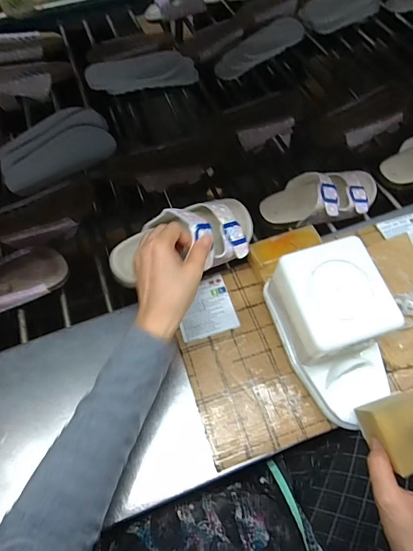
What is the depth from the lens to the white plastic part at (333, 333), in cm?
38.5
